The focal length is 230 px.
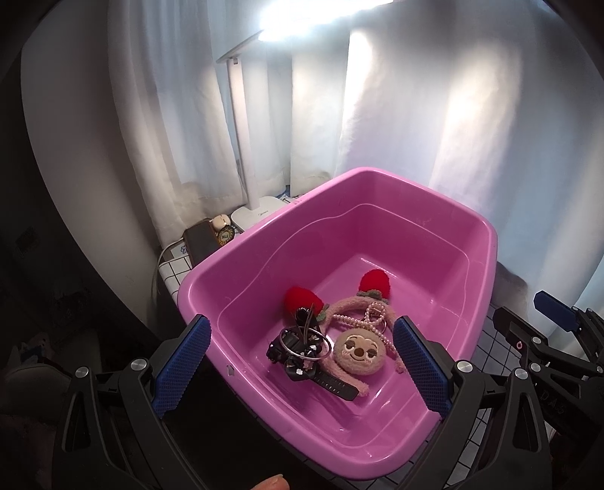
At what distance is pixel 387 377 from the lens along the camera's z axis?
0.294 m

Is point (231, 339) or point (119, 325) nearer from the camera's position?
point (231, 339)

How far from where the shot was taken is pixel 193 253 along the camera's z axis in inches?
19.43

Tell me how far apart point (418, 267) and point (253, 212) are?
403 mm

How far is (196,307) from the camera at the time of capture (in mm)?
194

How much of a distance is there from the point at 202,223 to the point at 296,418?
540 millimetres

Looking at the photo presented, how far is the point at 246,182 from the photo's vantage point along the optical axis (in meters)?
0.517

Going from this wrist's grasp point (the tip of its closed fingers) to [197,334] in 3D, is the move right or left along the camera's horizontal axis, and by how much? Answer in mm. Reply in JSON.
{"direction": "left", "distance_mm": 48}

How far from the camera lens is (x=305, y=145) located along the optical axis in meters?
0.508

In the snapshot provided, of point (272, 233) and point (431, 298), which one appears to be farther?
point (431, 298)

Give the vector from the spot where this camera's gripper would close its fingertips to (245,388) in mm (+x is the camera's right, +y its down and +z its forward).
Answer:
(-39, 59, 8)

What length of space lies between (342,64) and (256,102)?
204 mm

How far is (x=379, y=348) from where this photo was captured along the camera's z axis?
0.963 ft

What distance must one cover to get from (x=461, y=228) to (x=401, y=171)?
167 millimetres

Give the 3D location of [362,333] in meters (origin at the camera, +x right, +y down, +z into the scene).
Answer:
(0.086, 0.116, 0.312)

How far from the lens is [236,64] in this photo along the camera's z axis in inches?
12.74

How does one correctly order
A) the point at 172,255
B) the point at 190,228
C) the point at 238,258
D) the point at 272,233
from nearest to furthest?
the point at 238,258 < the point at 272,233 < the point at 172,255 < the point at 190,228

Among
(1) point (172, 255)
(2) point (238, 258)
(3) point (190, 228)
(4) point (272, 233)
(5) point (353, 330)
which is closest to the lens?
(2) point (238, 258)

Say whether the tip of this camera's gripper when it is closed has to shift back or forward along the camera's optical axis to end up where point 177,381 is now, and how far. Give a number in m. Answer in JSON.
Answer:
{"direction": "back", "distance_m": 0.059}

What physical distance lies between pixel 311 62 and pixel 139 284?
69.8cm

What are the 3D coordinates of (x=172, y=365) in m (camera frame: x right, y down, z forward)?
(-0.049, 0.042, 0.070)

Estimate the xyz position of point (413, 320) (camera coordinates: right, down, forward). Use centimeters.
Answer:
(19.4, 11.8, 36.2)

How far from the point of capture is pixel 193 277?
0.682 ft

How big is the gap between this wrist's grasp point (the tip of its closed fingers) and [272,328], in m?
0.241

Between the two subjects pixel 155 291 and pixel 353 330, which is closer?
pixel 353 330

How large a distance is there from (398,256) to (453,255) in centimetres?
11.1

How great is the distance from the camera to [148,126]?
1.151 ft
